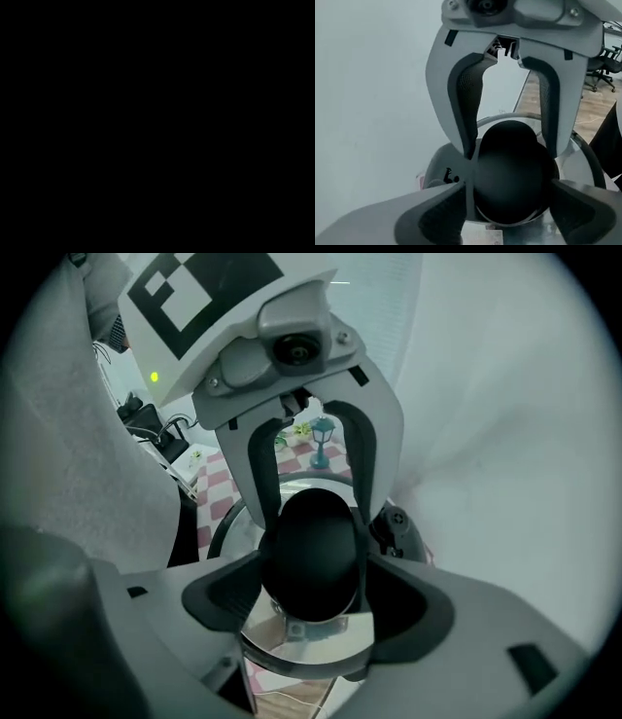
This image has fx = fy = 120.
**In this picture, how far from the camera is point (522, 34)?**
~6.7 centimetres

**Let me know the depth of the rounded black knob at (511, 167).**
~6.4 centimetres

**i need the depth for point (465, 33)**
~8.4 centimetres

**depth of point (554, 85)**
~7.7 centimetres

**distance from camera to point (505, 183)?**
~6.2 centimetres

